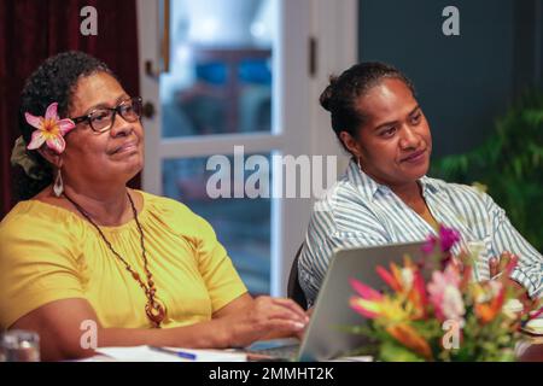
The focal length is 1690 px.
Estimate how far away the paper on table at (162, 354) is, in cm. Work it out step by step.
Endpoints: (99, 354), (246, 354)
Real size ≈ 27.9 cm
Size in the image = 246 - 99 = 147 px
Distance from the camera = focal length × real size / size in the image = 1690 × 27.9 / 147 = 320.8 cm
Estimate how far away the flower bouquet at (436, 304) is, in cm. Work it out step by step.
Endpoints: (350, 306), (542, 306)
Real size ≈ 32.0 cm
Size in the image = 542 - 350 = 192 px
Distance from the camera = focal length × real size / size in the image = 1690 × 32.0 / 192 = 281.7 cm
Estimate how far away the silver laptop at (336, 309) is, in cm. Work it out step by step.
Endpoints: (250, 351), (422, 243)
Real size ≈ 36.7 cm
Size in the image = √((422 - 250)² + (351 - 243)²) = 203 px
Distance from the camera = focal length × real size / size in the image = 1690 × 36.7 / 203 = 305.5 cm
